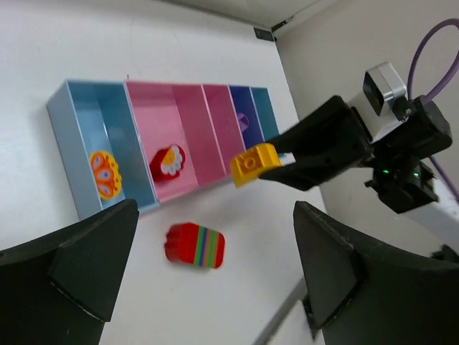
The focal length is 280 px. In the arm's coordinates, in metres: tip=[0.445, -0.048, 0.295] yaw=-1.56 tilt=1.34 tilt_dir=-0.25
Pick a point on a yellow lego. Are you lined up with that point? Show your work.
Yellow lego: at (259, 159)
Where the gripper would land if it went straight down: (45, 243)
Error right in the picture ≈ 0.150 m
Error up in the picture ≈ 0.094 m
Picture right, in the arm's axes = (cos(yaw), sin(yaw)) = (cos(-1.56), sin(-1.56)) = (0.011, -1.000)
Picture up, in the arm's axes = (-sin(yaw), cos(yaw)) = (1.000, 0.011)
Move = error right × picture right + error up × picture up = 0.150 × (0.011, -1.000) + 0.094 × (1.000, 0.011) = (0.096, -0.149) m
Target = tip + move = (0.445, -0.048) + (0.096, -0.149) = (0.541, -0.197) m
Length of the move = √(0.096² + (-0.149)²) = 0.177 m
Lined up (within 0.02 m)? 0.177 ≥ 0.02, so no
